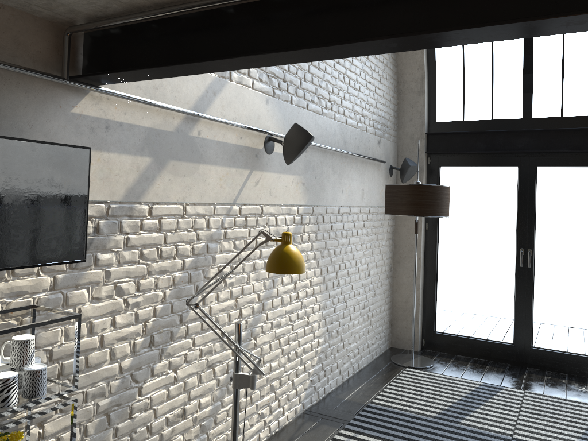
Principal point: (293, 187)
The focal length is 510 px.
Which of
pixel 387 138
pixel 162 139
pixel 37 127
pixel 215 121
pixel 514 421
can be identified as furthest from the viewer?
pixel 387 138

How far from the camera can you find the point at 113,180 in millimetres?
2439

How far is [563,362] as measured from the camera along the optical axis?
547cm

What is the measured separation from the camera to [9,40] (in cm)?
198

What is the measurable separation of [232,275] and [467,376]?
10.7 ft

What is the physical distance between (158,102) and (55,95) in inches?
21.8

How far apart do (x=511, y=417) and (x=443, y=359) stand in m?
1.58

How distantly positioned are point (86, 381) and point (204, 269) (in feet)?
3.07

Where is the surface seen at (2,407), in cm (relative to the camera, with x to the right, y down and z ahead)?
(-99, 74, 172)

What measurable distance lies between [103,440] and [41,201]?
53.5 inches

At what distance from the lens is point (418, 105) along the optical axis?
619 centimetres

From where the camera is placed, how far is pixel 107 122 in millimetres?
2395

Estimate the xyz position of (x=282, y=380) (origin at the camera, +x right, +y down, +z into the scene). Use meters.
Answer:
(-0.09, 1.48, 3.90)

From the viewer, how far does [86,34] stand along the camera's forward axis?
2.26 metres

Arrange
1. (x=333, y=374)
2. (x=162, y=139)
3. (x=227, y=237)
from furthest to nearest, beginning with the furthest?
(x=333, y=374) → (x=227, y=237) → (x=162, y=139)

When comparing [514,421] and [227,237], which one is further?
[514,421]

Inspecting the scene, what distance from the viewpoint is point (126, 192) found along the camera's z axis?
98.8 inches

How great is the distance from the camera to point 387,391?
4.75m

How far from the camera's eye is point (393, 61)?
6.10m

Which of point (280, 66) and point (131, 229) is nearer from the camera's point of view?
point (131, 229)

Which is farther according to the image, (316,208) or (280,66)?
(316,208)

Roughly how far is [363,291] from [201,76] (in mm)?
3246

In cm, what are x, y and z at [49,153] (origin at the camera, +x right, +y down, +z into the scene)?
(-83, -11, 171)
